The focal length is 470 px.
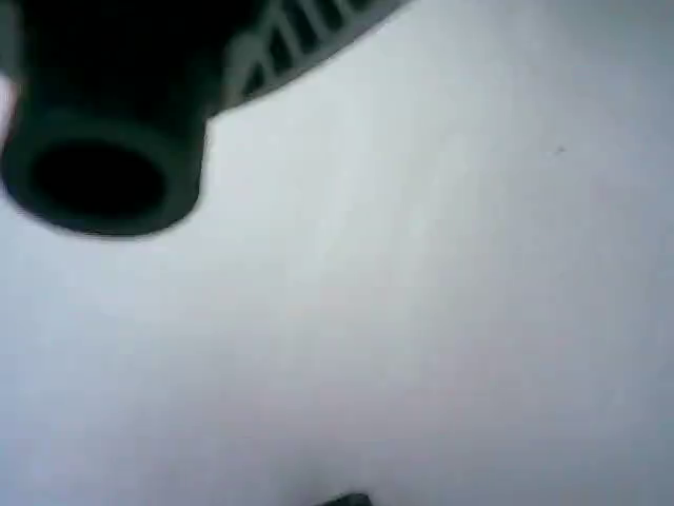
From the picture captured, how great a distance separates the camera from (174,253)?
206 millimetres

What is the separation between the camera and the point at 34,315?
0.204 meters

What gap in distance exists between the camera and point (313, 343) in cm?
21.5

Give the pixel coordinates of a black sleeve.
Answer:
(100, 179)

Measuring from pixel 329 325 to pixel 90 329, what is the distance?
0.103 metres

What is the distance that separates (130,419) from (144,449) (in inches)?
0.61

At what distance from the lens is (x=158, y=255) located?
0.674 ft

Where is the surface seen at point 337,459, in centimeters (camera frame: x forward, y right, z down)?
(22.1, -0.5, 9.5)

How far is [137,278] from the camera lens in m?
0.206

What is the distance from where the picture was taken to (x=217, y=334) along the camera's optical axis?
8.29 inches

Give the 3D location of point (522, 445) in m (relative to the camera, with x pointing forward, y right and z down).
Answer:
(0.228, 0.083, 0.092)

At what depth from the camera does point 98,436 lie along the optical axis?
0.212 m

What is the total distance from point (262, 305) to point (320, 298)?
26mm

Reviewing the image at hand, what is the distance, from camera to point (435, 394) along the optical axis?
22.2 centimetres

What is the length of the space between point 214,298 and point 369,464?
10.5 cm
